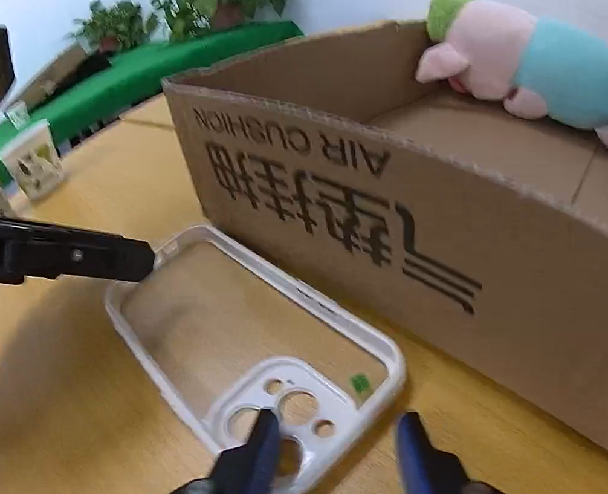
### Give me the depth of the spot at pixel (127, 326). No need to be exact.
approx. 17 centimetres

### Estimate the distance between the camera and the spot at pixel (546, 370). No need to be exact.
approx. 9 centimetres

### From where the camera stands, is the spot at pixel (287, 244) or the spot at pixel (138, 31) closer?
the spot at pixel (287, 244)

